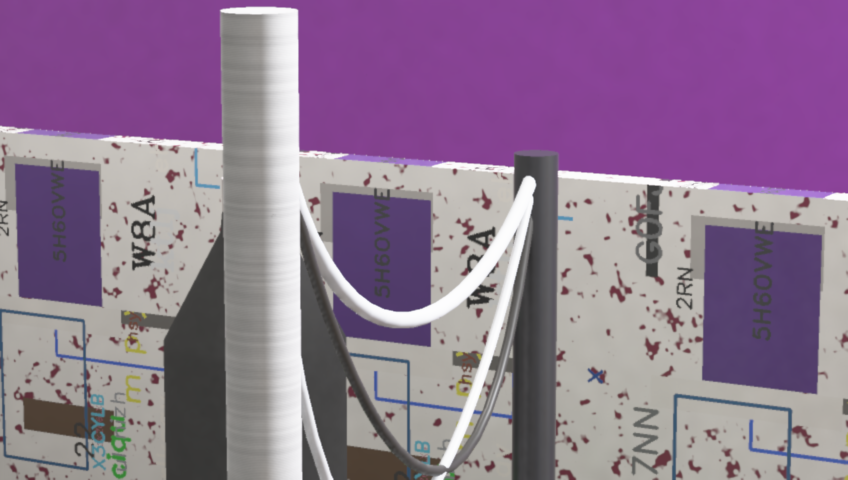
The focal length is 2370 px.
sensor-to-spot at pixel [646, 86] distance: 15 feet
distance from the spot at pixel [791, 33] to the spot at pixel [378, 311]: 12 feet
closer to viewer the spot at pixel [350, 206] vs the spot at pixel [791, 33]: the spot at pixel [350, 206]
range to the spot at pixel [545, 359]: 4 feet
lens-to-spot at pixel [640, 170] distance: 15 feet
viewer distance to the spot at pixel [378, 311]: 3 feet
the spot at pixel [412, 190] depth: 4 feet
